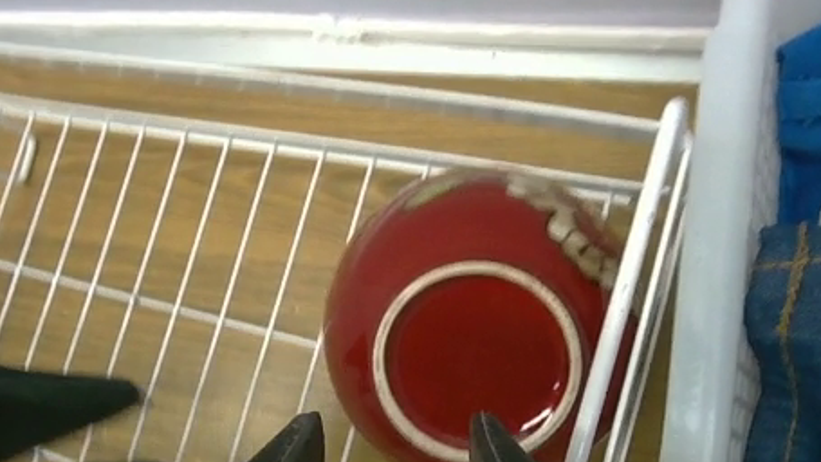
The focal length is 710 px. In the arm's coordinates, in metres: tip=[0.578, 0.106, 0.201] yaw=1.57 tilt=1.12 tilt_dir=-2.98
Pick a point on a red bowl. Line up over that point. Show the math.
Red bowl: pixel (464, 343)
Going straight down, the gripper lands at: (464, 448)
Gap right in the image ≈ 0.003 m
Gap up in the image ≈ 0.029 m
Image right, in the arm's axes = (cos(yaw), sin(yaw)) = (cos(1.57), sin(1.57)) = (0.001, 1.000)
Image up, in the arm's axes = (-sin(yaw), cos(yaw)) = (-1.000, 0.001)
Move = gap right * image right + gap up * image up = 0.003 * (0.001, 1.000) + 0.029 * (-1.000, 0.001) = (-0.029, 0.003) m
New position = tip + move = (0.578, 0.106) + (-0.029, 0.003) = (0.549, 0.109) m
Length of the move = sqrt((-0.029)^2 + 0.003^2) = 0.029 m
Already lined up (within 0.02 m)? 0.029 >= 0.02, so no
